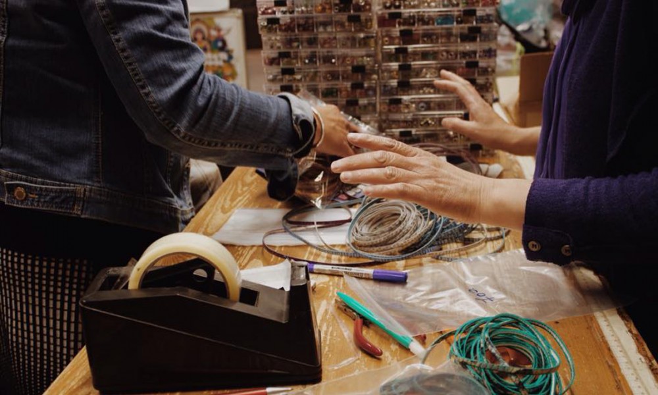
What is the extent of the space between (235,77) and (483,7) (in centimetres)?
126

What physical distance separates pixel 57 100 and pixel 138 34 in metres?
0.21

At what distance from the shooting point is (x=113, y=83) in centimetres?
94

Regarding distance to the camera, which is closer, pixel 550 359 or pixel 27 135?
pixel 550 359

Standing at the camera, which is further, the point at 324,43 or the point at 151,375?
the point at 324,43

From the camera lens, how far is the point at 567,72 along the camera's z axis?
0.89 m

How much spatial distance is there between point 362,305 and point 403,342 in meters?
0.11

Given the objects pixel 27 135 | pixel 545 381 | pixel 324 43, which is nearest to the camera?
pixel 545 381

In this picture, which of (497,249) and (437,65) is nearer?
(497,249)

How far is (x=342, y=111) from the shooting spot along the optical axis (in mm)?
1593

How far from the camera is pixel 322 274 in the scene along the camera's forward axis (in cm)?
96

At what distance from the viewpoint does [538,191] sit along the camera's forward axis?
80cm

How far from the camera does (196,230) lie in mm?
1204

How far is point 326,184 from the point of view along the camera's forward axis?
1.30 m

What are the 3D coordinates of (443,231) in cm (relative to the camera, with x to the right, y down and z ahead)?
(22, 7, 110)

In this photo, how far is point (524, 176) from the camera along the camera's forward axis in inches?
56.0

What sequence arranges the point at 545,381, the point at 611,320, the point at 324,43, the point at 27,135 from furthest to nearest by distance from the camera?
the point at 324,43 → the point at 27,135 → the point at 611,320 → the point at 545,381

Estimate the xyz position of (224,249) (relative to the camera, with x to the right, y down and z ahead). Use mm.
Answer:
(-131, 66, 713)

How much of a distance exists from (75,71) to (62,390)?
1.75 feet

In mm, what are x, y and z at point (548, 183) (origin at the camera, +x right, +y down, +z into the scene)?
(309, -20, 800)

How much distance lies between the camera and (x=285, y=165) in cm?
120

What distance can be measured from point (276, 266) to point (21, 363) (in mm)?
560

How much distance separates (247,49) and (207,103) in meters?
1.53
